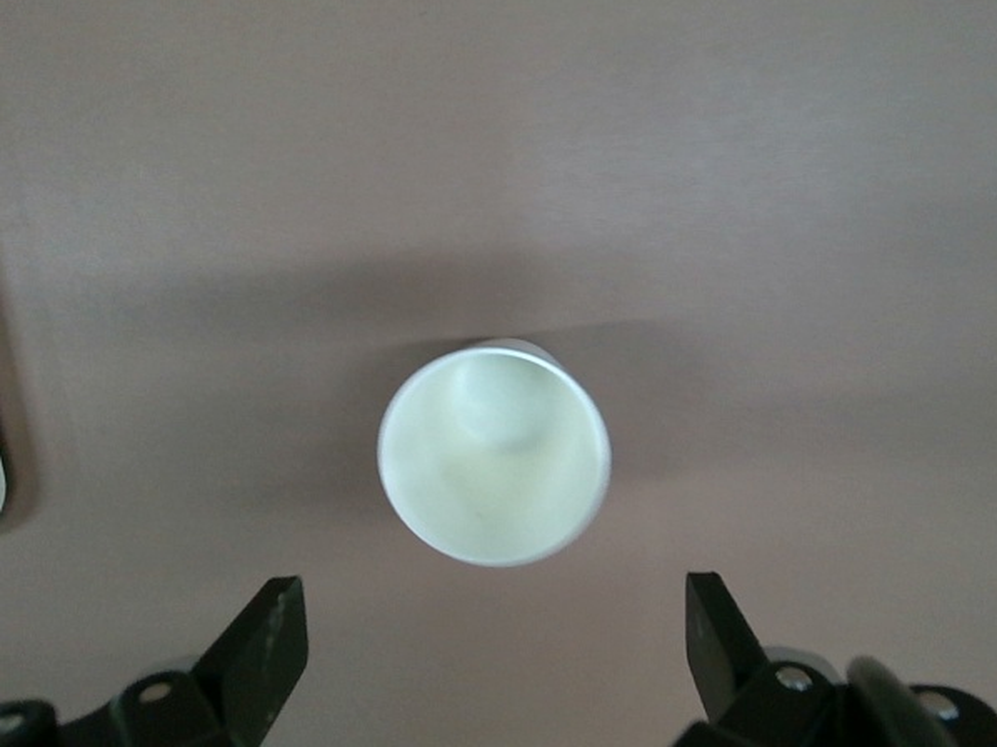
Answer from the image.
[request] Estimate the left/right move needed to align the gripper with the cup at (x=494, y=447).
[reply] 0.7 centimetres left
[request] Please report the up or down distance, in the wrist camera image, between the gripper's pointing line and the cup at (x=494, y=447).
[reply] 0.1 centimetres up
[request] What distance along the pointing axis separates the jaws from the cup at (x=494, y=447)?
a) 12.7 centimetres
b) 24.3 centimetres
c) 46.5 centimetres
[reply] a) 12.7 centimetres
